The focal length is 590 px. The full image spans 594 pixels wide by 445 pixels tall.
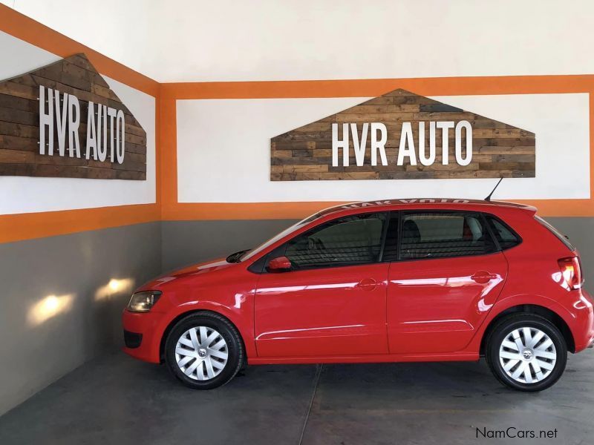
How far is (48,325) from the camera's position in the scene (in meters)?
4.99

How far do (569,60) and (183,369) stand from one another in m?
5.86

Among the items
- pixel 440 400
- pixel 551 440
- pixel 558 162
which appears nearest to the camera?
pixel 551 440

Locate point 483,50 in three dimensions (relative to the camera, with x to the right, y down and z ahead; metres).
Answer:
(2.32, -2.14, 7.29)

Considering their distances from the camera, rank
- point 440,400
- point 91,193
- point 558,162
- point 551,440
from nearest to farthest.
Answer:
point 551,440
point 440,400
point 91,193
point 558,162

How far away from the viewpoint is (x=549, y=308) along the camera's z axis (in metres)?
4.53

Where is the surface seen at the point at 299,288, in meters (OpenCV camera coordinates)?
(0.02, 0.52, 4.63)

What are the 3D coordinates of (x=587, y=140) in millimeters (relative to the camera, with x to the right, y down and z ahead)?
(3543, -1000, 7152)

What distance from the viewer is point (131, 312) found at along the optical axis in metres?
4.93

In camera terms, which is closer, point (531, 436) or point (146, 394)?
point (531, 436)

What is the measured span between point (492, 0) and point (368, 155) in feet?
8.13

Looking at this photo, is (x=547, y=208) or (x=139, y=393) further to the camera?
(x=547, y=208)

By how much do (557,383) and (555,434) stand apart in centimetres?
112

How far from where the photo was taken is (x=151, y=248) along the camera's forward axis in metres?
7.24

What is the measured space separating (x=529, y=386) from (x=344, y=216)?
196cm

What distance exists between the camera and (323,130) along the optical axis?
24.1 feet

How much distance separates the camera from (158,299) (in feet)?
15.8

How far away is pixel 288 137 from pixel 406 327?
3.50 m

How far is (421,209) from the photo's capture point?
4805 millimetres

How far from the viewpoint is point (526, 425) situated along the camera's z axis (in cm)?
400

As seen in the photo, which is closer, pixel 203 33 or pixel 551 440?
pixel 551 440

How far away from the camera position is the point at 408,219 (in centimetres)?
479

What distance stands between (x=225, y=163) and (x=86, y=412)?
384cm
